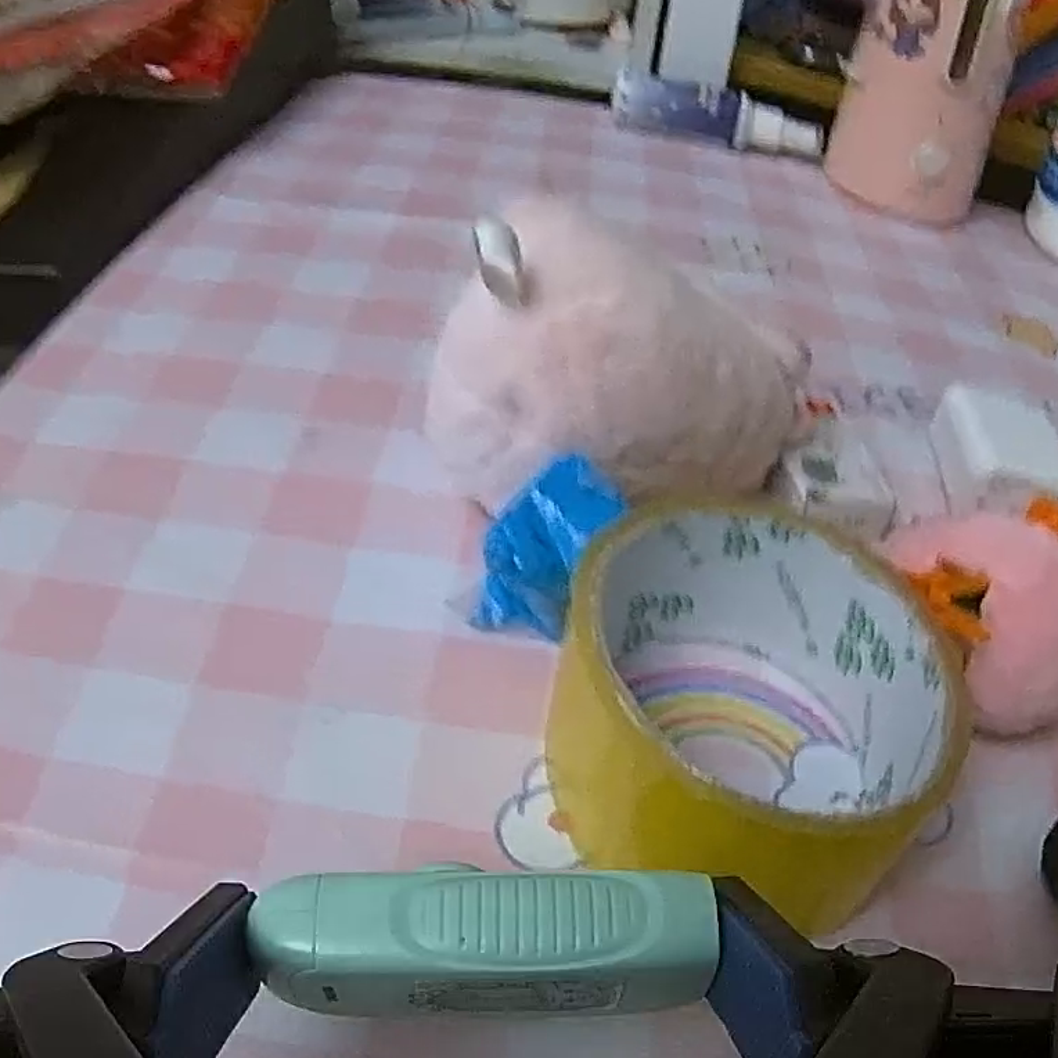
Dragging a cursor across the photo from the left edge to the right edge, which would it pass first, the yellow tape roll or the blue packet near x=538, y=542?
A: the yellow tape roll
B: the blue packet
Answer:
B: the blue packet
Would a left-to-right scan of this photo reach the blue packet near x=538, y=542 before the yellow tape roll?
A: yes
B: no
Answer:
A: yes
